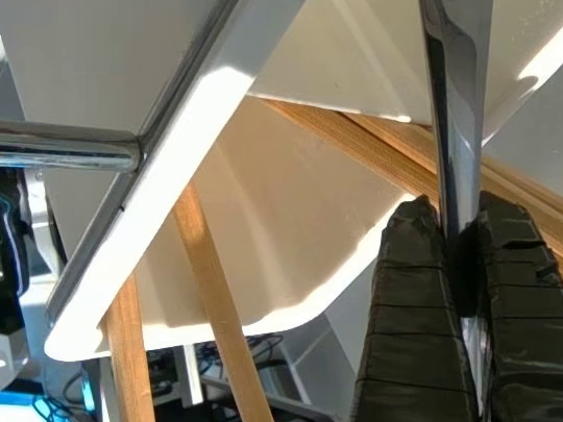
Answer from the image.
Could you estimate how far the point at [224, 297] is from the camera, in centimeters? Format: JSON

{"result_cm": 17.0}

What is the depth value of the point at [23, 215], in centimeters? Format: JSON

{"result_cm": 72.6}

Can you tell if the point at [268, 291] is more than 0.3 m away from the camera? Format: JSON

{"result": false}

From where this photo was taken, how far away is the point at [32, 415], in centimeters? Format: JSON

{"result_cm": 161.1}

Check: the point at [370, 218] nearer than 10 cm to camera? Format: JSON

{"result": false}

